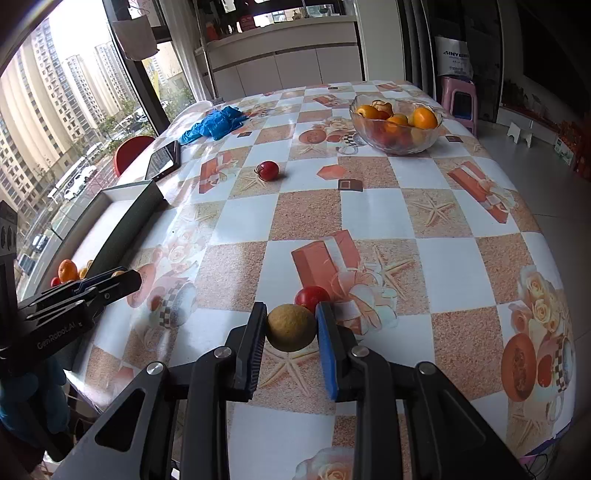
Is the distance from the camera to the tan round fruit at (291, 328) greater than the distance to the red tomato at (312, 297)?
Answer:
No
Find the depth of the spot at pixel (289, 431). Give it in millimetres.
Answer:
It's about 107 millimetres away.
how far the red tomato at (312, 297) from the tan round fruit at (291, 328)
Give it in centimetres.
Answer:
3.8 centimetres or so.
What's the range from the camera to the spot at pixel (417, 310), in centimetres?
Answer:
13.6 centimetres, roughly.
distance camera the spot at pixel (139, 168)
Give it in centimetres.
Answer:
Approximately 41.9 centimetres.
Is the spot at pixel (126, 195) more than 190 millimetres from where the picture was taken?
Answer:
Yes
